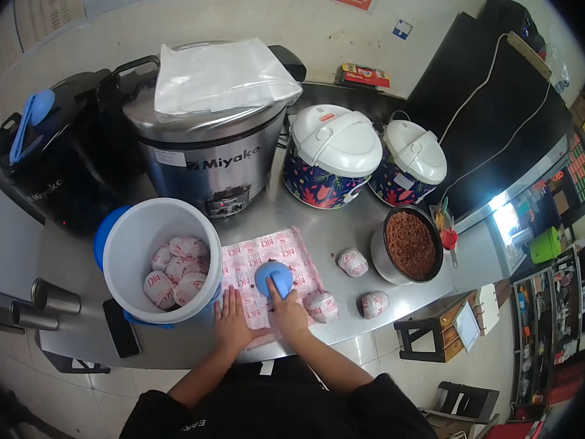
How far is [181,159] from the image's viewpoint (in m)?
0.346

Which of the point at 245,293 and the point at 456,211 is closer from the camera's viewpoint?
the point at 245,293

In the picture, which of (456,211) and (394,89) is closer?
(456,211)

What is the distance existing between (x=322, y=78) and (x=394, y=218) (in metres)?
0.526

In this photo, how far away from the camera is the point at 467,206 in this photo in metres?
0.682

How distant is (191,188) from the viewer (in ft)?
1.553

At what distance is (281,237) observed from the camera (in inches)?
24.52

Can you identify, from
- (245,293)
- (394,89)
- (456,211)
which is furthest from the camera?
(394,89)

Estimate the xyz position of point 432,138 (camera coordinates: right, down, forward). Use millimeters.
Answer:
(465, -263, 602)

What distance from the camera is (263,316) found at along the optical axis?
52.4 cm

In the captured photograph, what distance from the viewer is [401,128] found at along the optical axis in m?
0.614

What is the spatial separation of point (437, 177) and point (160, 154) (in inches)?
29.79

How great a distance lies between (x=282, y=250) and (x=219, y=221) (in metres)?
0.197

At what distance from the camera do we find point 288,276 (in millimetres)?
551

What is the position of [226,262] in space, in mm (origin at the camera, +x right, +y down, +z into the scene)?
(-169, 111, 559)

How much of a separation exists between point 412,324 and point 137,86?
1.747m

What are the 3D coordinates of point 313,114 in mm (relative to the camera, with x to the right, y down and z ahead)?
(57, -272, 538)

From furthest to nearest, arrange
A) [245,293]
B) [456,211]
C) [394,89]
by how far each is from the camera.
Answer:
[394,89] → [456,211] → [245,293]

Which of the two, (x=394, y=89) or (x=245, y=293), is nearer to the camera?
(x=245, y=293)

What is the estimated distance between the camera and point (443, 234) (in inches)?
25.26

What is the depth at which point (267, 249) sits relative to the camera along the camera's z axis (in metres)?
0.601

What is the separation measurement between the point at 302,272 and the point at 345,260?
121 mm

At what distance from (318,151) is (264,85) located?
209 millimetres
